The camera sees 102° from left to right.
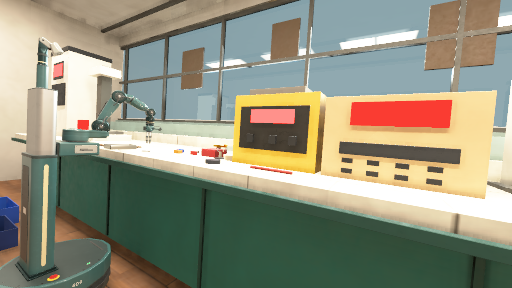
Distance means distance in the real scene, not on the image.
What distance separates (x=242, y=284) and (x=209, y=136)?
187.8 centimetres

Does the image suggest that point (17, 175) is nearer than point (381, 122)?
No

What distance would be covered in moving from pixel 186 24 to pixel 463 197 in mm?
4465

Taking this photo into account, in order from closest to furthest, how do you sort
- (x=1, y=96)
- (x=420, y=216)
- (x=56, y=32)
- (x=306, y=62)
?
(x=420, y=216) < (x=306, y=62) < (x=1, y=96) < (x=56, y=32)

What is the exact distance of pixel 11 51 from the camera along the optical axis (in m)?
3.633

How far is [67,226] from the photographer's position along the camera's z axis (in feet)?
7.166

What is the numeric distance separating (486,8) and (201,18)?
12.153 feet

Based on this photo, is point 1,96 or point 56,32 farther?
point 56,32

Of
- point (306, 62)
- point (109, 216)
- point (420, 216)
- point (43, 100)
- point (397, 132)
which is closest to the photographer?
point (420, 216)

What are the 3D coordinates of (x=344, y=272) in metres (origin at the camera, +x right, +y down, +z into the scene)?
(0.372, 0.541, 0.872)

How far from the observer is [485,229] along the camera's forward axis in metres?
0.556

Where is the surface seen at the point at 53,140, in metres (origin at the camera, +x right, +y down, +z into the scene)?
(-1.121, -0.019, 1.147)

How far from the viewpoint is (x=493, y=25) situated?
189.3 centimetres

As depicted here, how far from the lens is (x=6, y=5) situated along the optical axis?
3.547 metres

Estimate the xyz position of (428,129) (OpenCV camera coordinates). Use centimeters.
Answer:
(70.7, -5.9, 85.0)

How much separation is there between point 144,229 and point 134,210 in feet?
0.604

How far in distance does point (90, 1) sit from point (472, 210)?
5466 mm

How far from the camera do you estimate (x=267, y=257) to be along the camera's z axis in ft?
3.466

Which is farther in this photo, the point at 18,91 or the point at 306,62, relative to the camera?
the point at 18,91

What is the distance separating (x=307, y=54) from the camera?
2.753 meters

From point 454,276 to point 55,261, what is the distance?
1982mm

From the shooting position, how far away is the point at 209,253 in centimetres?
125.6

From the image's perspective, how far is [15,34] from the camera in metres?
3.657
